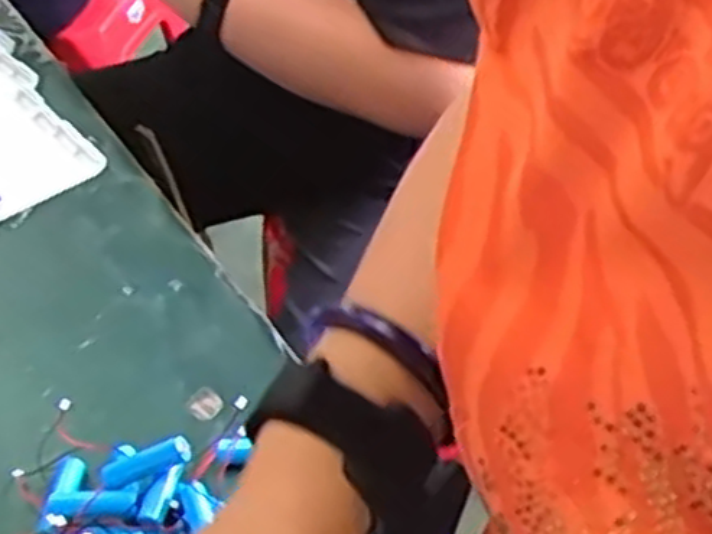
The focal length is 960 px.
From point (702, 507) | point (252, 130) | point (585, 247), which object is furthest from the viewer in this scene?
point (252, 130)

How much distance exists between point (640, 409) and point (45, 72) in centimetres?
78.1

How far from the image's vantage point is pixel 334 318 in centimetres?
34.2

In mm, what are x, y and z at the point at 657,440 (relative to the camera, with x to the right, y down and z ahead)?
(59, 34, 191)

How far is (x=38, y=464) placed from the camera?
0.536 meters

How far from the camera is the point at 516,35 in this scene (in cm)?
24.2

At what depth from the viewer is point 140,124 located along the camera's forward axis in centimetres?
106.1

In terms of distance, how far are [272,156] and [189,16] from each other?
0.627 ft

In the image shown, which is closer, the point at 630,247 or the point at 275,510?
the point at 630,247

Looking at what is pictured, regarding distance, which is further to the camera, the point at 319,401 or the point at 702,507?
the point at 319,401

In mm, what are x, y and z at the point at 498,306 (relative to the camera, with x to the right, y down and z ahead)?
(33, 9, 223)

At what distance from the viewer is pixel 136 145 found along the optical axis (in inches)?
41.70

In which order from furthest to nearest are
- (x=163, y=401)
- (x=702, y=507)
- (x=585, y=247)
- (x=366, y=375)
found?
(x=163, y=401), (x=366, y=375), (x=585, y=247), (x=702, y=507)

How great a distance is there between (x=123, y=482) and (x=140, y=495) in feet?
0.041

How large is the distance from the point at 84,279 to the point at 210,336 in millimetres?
112

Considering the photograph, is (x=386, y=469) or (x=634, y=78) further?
(x=386, y=469)

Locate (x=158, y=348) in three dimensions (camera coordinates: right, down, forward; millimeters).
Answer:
(-126, 52, 608)

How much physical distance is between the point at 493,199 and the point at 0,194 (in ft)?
1.913

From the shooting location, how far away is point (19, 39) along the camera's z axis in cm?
92.6

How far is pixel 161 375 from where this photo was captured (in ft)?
1.927

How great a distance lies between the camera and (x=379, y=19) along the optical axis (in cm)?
76.5

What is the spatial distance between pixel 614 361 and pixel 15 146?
67.3 centimetres

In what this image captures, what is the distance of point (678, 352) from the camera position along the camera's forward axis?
7.39 inches
